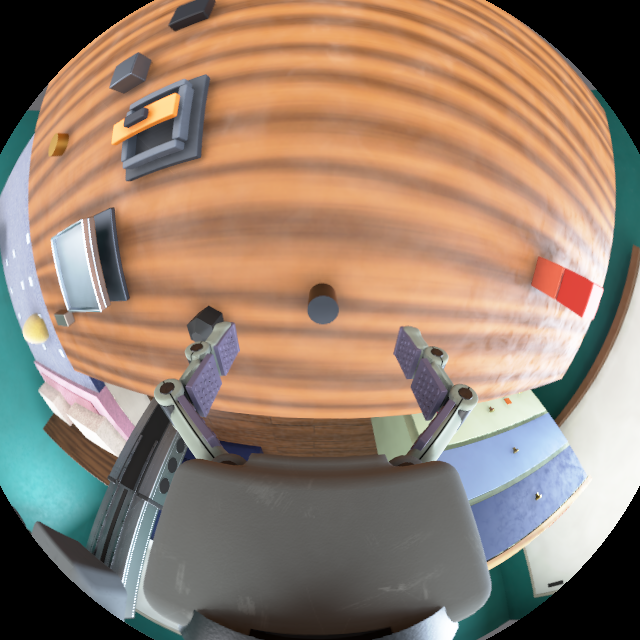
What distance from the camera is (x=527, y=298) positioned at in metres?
0.189

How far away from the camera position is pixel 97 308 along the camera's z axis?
0.478 feet

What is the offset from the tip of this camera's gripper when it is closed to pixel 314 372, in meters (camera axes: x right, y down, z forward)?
(-0.004, 0.046, 0.094)

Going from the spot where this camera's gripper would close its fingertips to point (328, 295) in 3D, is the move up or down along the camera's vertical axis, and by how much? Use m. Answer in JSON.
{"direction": "up", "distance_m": 0.030}

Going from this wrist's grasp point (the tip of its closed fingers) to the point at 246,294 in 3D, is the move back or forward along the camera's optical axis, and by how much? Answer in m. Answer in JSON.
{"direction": "forward", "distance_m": 0.050}

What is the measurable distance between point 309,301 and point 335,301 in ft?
0.065

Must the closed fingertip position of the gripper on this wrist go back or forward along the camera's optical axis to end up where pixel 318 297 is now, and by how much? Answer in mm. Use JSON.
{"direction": "forward", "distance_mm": 20}

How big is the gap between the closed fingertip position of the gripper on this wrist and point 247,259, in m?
0.094

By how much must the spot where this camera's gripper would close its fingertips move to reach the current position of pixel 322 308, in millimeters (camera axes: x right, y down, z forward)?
(4, -21, 24)

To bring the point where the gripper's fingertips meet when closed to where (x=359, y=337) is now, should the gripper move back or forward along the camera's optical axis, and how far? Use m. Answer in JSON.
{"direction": "forward", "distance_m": 0.072}

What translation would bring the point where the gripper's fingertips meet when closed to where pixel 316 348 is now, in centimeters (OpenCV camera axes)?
(-0.2, 1.7, 7.8)

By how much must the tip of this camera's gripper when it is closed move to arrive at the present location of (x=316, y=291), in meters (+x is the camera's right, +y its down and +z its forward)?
(-0.001, -0.034, 0.031)

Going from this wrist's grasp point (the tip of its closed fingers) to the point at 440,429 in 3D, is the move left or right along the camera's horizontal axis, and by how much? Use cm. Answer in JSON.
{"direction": "right", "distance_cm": 4.7}

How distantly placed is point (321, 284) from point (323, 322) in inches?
1.36

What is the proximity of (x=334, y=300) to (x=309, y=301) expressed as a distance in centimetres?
1.9

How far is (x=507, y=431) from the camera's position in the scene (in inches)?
28.30

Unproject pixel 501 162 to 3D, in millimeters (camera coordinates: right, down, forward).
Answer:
(180, -156, 120)

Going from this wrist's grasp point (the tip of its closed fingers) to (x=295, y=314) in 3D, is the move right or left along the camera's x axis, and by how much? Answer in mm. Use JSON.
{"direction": "left", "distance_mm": 21}

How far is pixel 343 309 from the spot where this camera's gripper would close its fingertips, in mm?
66

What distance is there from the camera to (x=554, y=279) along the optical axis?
0.457 ft
